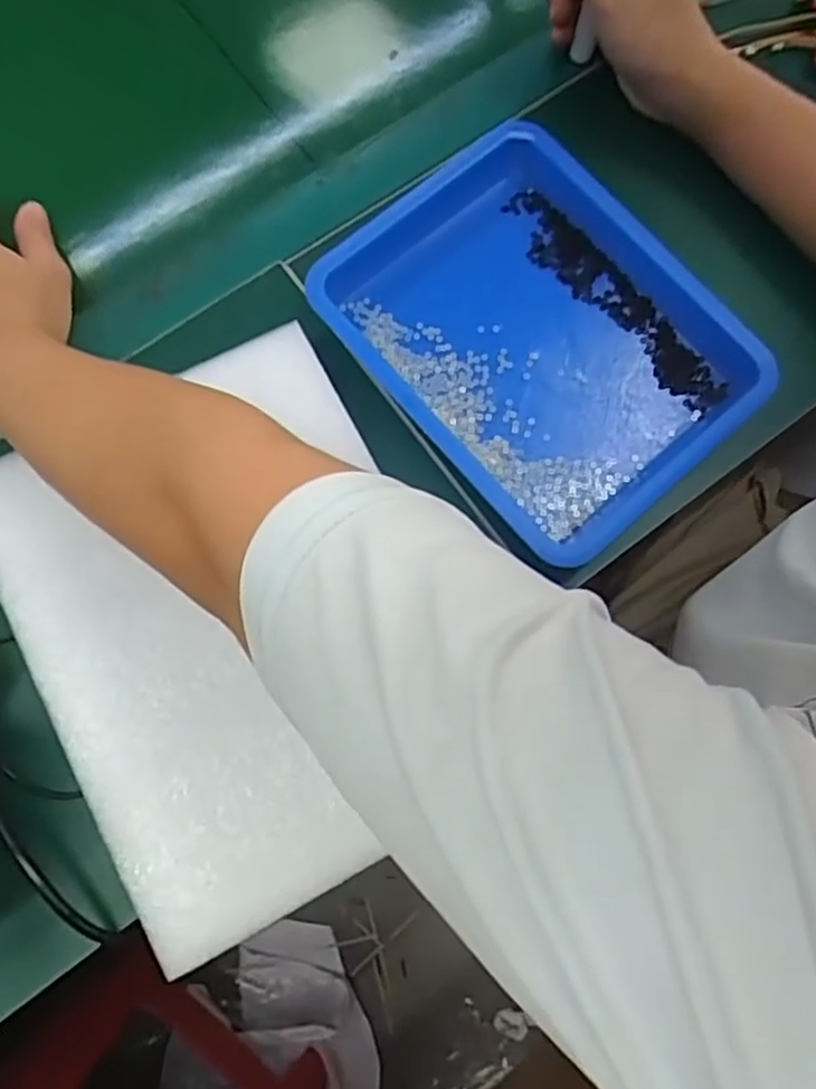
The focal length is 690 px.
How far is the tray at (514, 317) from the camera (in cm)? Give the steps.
Endpoints: (411, 190), (677, 480)
Actual size ~ 21.7 cm
Apparent size = sqrt((677 - 411)**2 + (480 - 190)**2) = 394 px
Depth = focal length * actual size / apparent size = 690 * 21.7 / 394 = 38.0 cm
